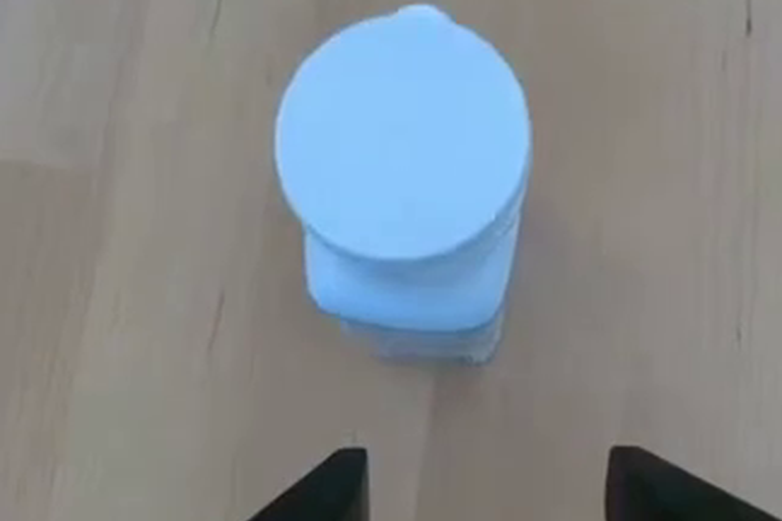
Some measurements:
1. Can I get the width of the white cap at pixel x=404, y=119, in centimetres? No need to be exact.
I'd estimate 4 cm.
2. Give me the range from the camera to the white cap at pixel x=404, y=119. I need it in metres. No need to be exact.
Depth: 0.12 m.
